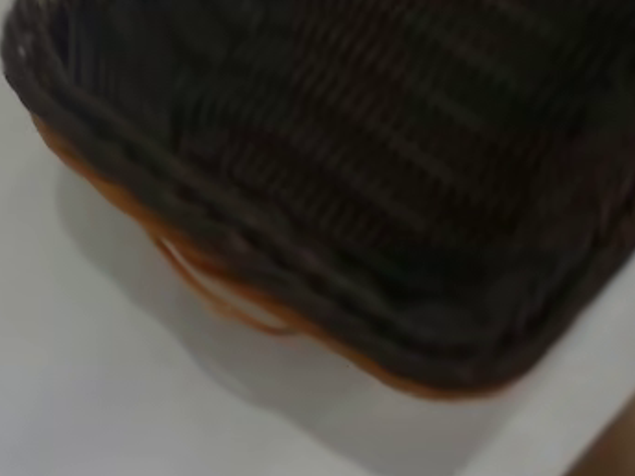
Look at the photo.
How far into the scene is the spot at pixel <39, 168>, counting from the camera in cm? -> 46.6 centimeters
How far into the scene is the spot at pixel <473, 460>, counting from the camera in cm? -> 44.6 centimeters
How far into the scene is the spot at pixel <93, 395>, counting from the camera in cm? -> 45.6 centimeters
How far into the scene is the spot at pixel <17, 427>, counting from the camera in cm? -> 45.3 centimeters
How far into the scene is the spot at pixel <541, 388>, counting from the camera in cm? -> 45.3 centimeters
